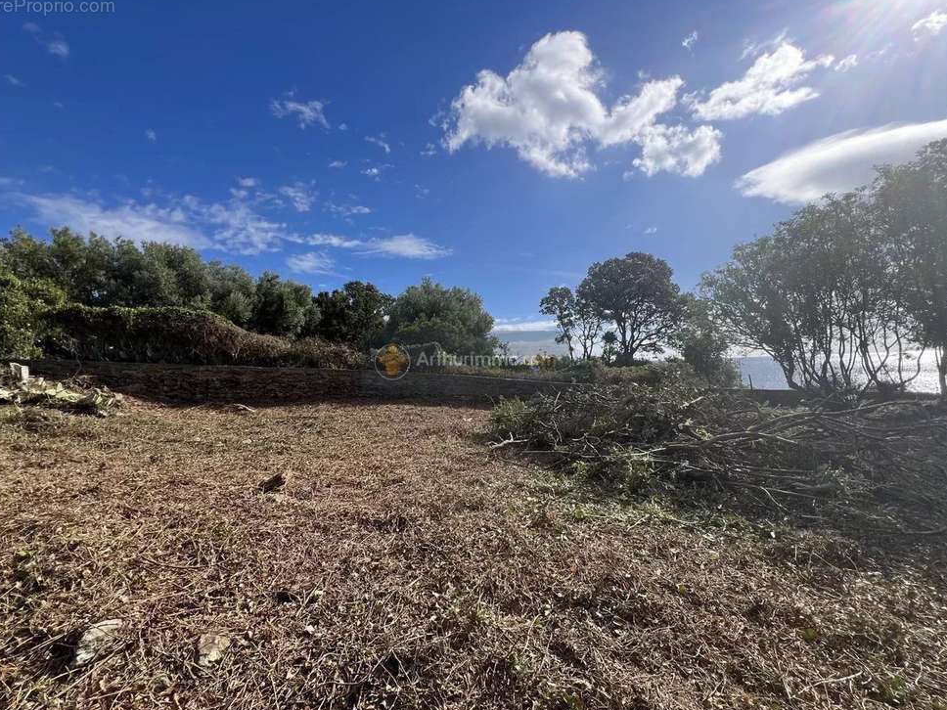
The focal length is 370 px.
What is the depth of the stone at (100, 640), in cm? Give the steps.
Endpoints: (72, 665), (122, 620)
Physical size ≈ 22.6 cm
Size in pixels = √((122 - 72)² + (665 - 620)²) = 67 px
Depth = focal length · physical size / size in pixels = 370 · 22.6 / 67 = 124.8 cm
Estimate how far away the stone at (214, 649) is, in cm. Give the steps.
Endpoints: (197, 645), (230, 645)
Physical size ≈ 11.6 cm
Size in pixels = 230 - 197 = 33 px
Depth = focal length · physical size / size in pixels = 370 · 11.6 / 33 = 130.1 cm
